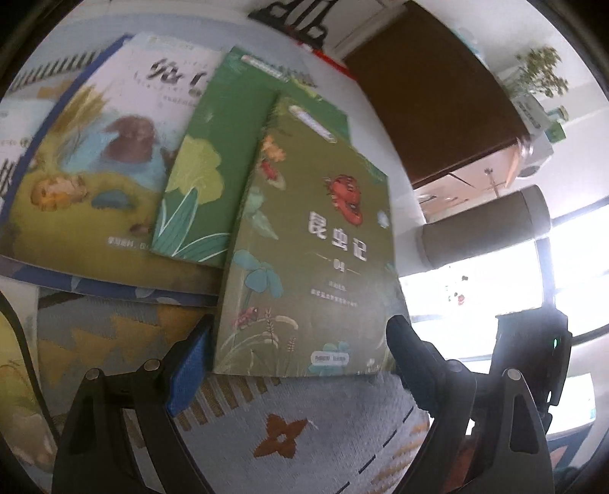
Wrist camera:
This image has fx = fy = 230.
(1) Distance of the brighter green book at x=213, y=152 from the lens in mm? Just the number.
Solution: 126
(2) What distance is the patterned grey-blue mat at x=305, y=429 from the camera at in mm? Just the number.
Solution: 130
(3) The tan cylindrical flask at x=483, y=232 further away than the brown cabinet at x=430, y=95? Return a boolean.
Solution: false
